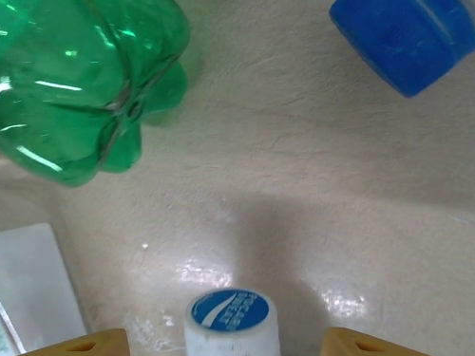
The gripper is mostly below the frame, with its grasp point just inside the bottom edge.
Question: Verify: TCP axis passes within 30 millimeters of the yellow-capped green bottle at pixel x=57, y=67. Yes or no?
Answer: No

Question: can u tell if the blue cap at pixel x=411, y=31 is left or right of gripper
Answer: Right

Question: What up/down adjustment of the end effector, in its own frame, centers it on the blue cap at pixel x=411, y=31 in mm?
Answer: 71 millimeters up

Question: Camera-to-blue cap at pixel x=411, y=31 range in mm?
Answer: 76 millimeters

